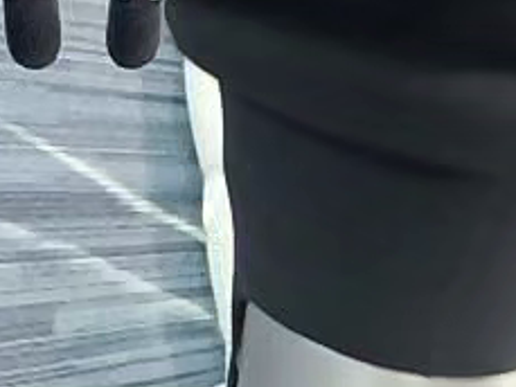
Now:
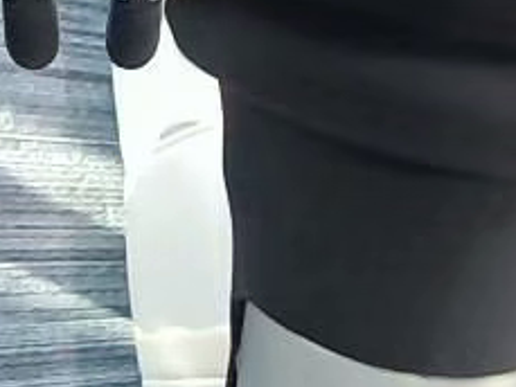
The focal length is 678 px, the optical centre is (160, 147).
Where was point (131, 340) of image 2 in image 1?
[205, 316]
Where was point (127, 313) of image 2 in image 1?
[205, 294]
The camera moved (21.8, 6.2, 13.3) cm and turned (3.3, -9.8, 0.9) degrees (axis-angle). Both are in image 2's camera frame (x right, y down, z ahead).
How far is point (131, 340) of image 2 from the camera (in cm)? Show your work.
Same point in image 1: (205, 316)
Lens distortion: small
With the camera's turn undone = (205, 316) rotated by (-3.3, 9.8, -0.9) degrees = (329, 362)
Shift in x = 329 - 131 = 198 px
Pixels from centre = 329 - 160 = 169 px
Depth = (focal length · move right - pixels from centre · move ahead) / shift = (678 · 21.8 - 169 · 13.3) / 198 = (14780.4 - 2247.7) / 198 = 12532.7 / 198 = 63.3 cm
